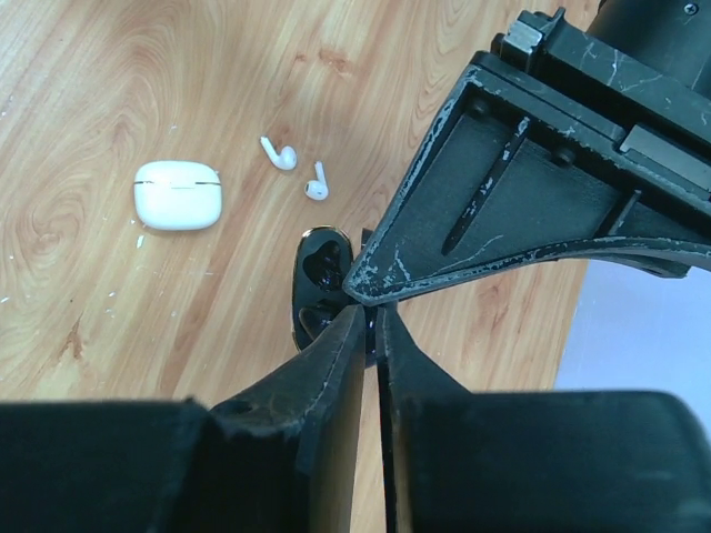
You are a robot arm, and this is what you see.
What's the distance to the spot at (x=179, y=36) from the camera position in mm?
About 332 millimeters
For my depth test, please say which of the spot at (x=517, y=371) and the spot at (x=599, y=139) is the farther object.
The spot at (x=517, y=371)
Of the spot at (x=541, y=189) and the spot at (x=128, y=69), which one is farther from the camera?
The spot at (x=128, y=69)
What is the true 3D distance from the spot at (x=541, y=189) to the spot at (x=599, y=139) in mm?
About 23 millimeters
distance camera the spot at (x=307, y=43)
Answer in mm.
About 383 millimeters
what is distance of the spot at (x=629, y=277) to the camera
Answer in mm.
About 554 millimeters
